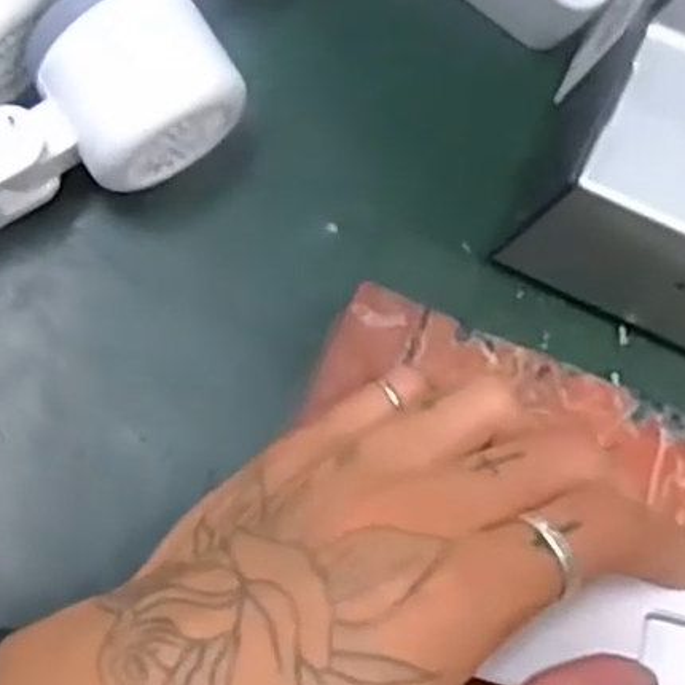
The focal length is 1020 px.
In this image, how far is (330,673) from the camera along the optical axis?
0.791 ft

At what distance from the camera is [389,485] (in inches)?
10.52

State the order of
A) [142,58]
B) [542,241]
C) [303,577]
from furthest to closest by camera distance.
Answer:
1. [542,241]
2. [142,58]
3. [303,577]

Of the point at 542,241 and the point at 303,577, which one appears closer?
the point at 303,577

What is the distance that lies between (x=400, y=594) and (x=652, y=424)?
4.71 inches

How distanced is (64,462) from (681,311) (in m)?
0.214

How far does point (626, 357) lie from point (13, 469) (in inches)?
8.34

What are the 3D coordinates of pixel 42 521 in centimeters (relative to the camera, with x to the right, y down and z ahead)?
(-9.9, 6.0, 32.6)

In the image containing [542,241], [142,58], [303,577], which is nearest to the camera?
[303,577]

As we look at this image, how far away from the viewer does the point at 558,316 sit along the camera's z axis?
373 mm

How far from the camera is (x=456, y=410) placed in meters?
0.283

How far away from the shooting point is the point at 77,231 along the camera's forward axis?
13.80 inches

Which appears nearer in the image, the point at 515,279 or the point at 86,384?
the point at 86,384

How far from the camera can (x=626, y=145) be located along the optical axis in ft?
0.987

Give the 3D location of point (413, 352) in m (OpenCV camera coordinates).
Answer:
(0.020, 0.003, 0.320)

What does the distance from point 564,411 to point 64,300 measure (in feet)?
0.540

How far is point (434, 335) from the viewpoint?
32.3 cm

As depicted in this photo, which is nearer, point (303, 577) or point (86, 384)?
point (303, 577)

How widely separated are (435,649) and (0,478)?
16.2cm

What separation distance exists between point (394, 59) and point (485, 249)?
80 millimetres

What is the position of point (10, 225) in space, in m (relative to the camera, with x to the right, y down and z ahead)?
(-0.116, -0.041, 0.344)

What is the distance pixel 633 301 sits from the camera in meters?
0.374

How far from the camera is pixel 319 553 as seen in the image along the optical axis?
0.250 m
